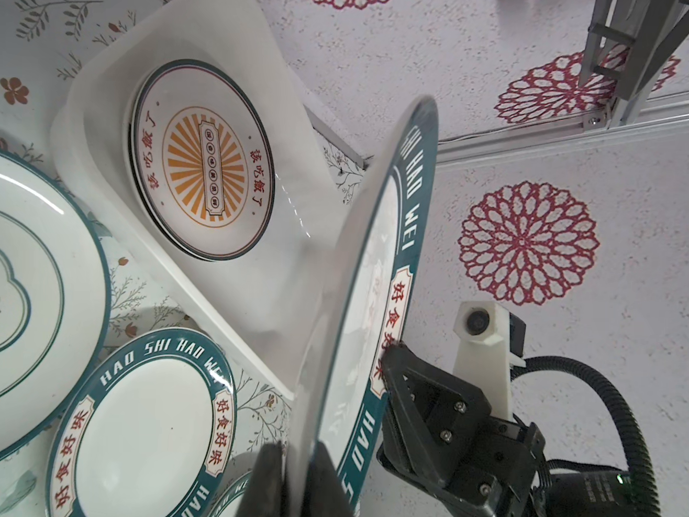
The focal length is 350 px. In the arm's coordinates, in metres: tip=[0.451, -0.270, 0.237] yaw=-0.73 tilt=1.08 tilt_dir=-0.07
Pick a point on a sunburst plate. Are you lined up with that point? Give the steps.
Sunburst plate: pixel (201, 162)
Where the gripper would land if it went straight down: (0, 369)
Error right in the image ≈ 0.141 m
Error up in the image ≈ 0.165 m
Image right, in the arm's axes = (cos(yaw), sin(yaw)) = (cos(-0.73), sin(-0.73)) = (0.745, -0.667)
Image up, in the arm's axes = (-sin(yaw), cos(yaw)) = (0.667, 0.745)
Move = error right × image right + error up × image up = 0.141 × (0.745, -0.667) + 0.165 × (0.667, 0.745) = (0.215, 0.029) m
New position = tip + move = (0.451, -0.270) + (0.215, 0.029) = (0.666, -0.241) m
Length of the move = √(0.215² + 0.029²) = 0.217 m
Lined up (within 0.02 m)? 0.217 ≥ 0.02, so no
